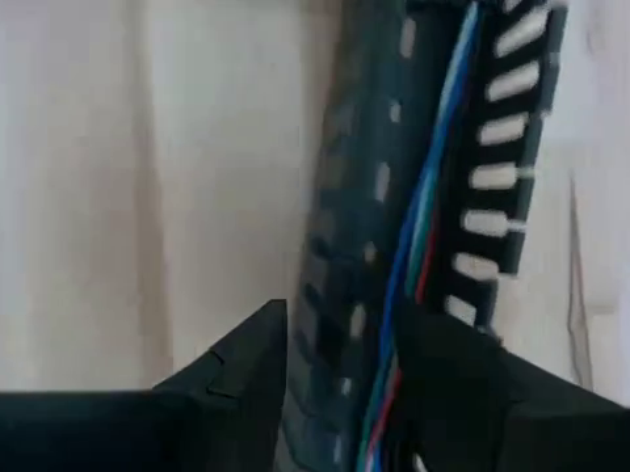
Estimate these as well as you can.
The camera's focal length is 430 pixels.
Tell me the distance from the camera to point column 193, row 366.
Answer:
0.067m.
So how far away from us is point column 428, row 439 in this picture?
Answer:
0.085m.
What's the depth of point column 295, row 236 in this frame?
Answer:
0.147m.
Tell me how far into the scene point column 281, row 290 sits, measured from the camera.
Answer:
0.148m.
In the actual world, point column 428, row 439 is how far from point column 240, row 231?
Answer:
0.087m.
